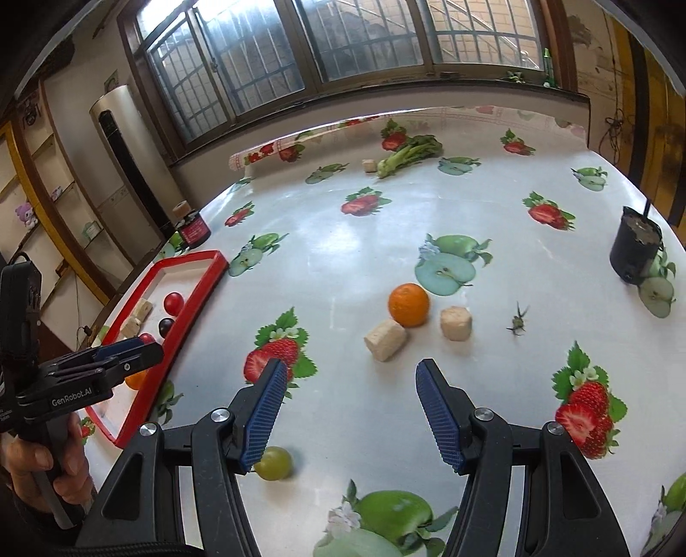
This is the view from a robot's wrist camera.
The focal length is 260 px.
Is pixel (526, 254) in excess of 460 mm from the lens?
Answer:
no
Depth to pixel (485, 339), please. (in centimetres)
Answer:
18.8 cm
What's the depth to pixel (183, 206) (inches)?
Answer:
15.9 in
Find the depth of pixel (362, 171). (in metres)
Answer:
0.466 m
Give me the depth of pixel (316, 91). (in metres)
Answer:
1.140 m
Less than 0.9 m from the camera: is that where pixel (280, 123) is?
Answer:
no
